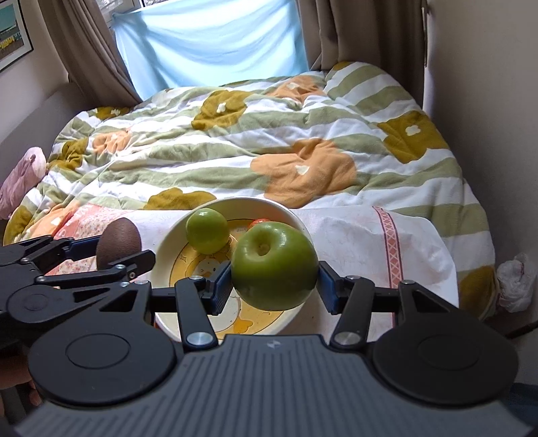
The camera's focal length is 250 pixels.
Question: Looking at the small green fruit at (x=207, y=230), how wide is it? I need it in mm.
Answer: The small green fruit at (x=207, y=230) has a width of 56 mm.

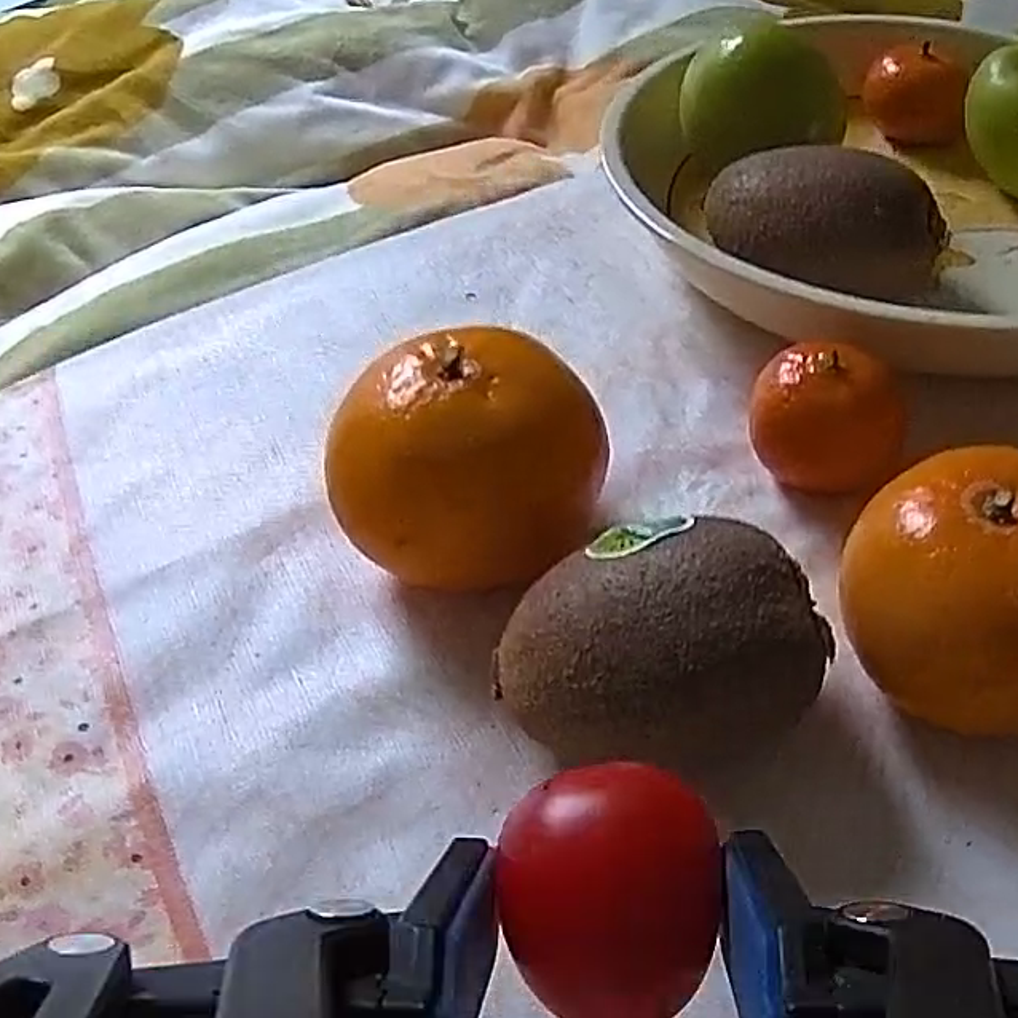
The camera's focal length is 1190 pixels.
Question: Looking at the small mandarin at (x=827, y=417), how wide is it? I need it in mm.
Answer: The small mandarin at (x=827, y=417) has a width of 38 mm.

